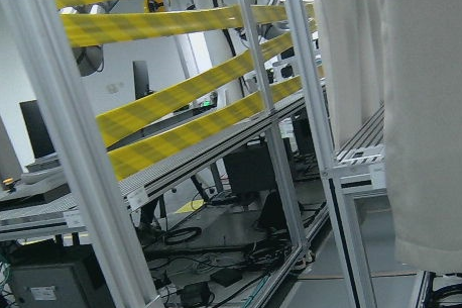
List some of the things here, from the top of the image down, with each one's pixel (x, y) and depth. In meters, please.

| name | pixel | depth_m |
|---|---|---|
| yellow striped tape | [199, 82] | 1.820 |
| yellow striped tape | [126, 161] | 1.437 |

